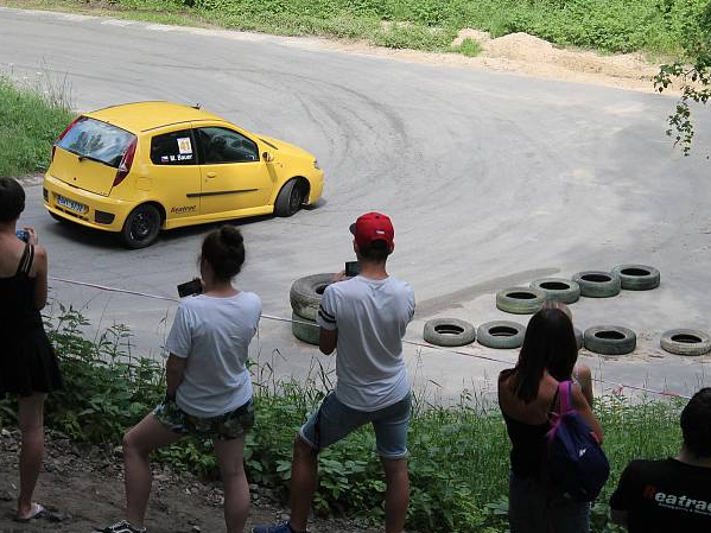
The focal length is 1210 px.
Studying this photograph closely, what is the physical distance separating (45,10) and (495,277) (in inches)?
829

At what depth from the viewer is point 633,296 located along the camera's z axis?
16300mm

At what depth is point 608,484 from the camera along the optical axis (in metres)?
8.26

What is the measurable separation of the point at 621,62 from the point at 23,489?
24028mm

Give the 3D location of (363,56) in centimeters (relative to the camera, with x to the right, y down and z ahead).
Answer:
(20, -507, 2914)

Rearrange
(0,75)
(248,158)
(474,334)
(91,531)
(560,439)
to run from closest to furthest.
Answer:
(560,439) < (91,531) < (474,334) < (248,158) < (0,75)

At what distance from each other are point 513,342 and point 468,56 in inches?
628

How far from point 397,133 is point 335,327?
57.1 feet

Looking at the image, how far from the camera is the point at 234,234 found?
6.00 metres

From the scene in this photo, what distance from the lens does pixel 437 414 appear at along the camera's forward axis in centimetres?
1058

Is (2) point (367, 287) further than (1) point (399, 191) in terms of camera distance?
No

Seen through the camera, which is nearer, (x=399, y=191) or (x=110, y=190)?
(x=110, y=190)

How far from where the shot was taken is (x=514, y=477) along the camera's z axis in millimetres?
5813

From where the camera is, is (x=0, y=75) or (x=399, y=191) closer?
(x=399, y=191)

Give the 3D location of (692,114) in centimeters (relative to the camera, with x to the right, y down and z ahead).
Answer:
(680, -306, 2438)

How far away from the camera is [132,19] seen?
32406 mm

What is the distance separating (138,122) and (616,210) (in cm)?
785

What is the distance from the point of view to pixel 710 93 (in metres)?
13.9

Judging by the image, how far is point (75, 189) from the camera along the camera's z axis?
55.1 ft

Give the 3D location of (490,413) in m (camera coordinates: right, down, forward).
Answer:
(1.29, 1.40, 11.55)

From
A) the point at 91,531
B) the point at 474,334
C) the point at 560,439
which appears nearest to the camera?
the point at 560,439

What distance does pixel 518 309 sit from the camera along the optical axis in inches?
608

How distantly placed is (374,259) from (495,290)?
33.1 ft
